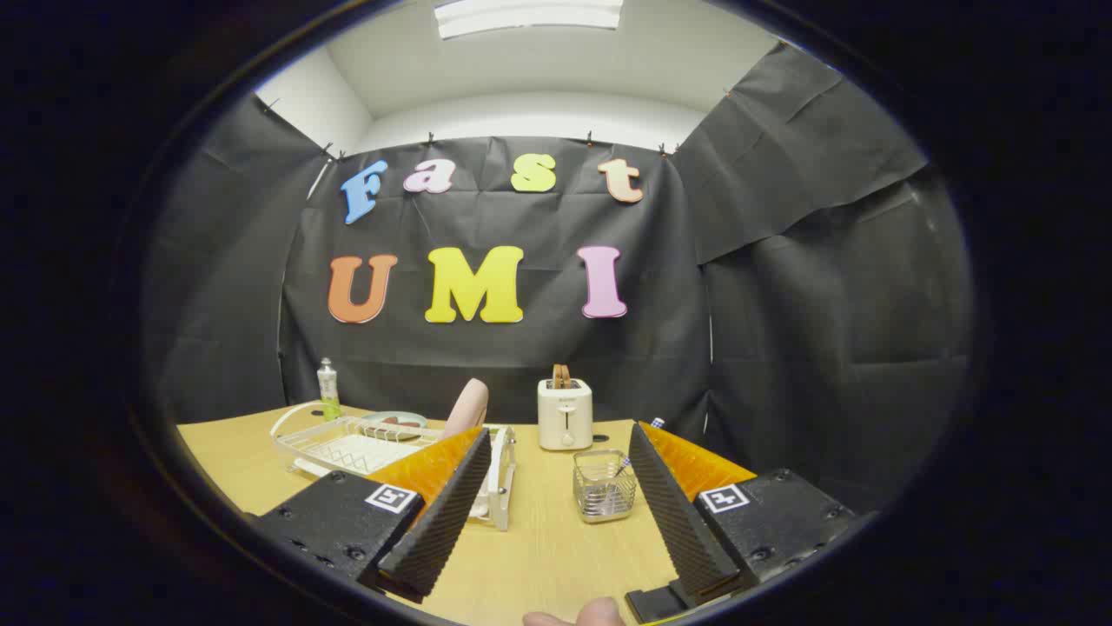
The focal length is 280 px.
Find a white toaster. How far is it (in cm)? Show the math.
Pixel: (565, 414)
Endpoints: (538, 414), (592, 414)
Apparent size = 592 - 538 = 54 px
Physical size ≈ 12.1 cm
Distance from the camera = focal length × physical size / apparent size = 280 × 12.1 / 54 = 62.7 cm
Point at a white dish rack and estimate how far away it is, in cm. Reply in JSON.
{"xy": [347, 447], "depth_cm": 39.9}
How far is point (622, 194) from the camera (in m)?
1.086
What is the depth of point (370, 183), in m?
0.896
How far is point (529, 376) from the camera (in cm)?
94.0
